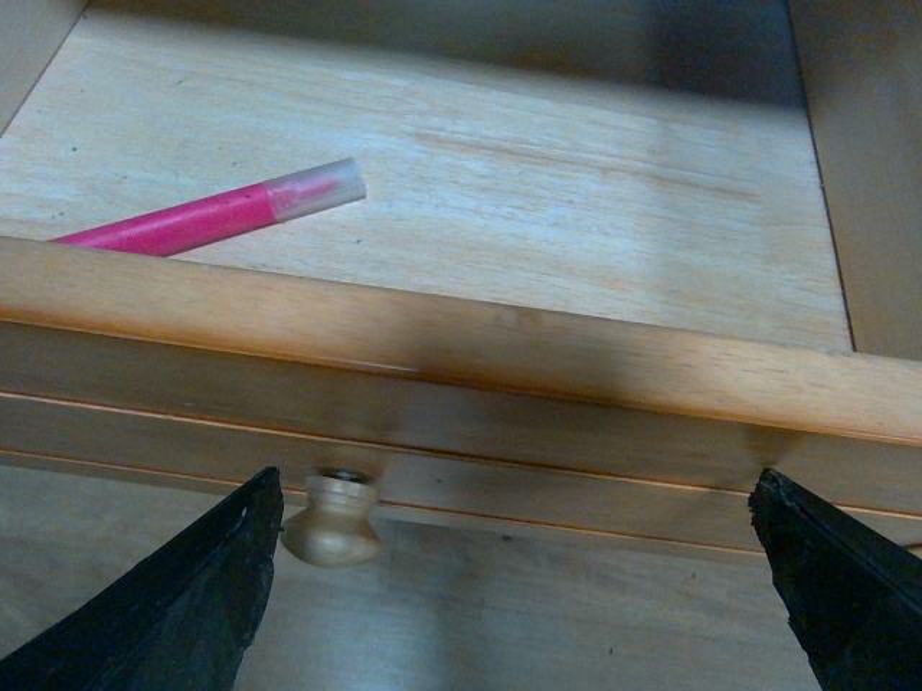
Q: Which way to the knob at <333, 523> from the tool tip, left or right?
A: left
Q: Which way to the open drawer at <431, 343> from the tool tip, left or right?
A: left
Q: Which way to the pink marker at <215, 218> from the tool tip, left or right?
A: left
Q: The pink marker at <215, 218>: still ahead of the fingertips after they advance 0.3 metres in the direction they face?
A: no
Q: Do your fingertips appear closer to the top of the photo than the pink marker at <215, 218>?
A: no
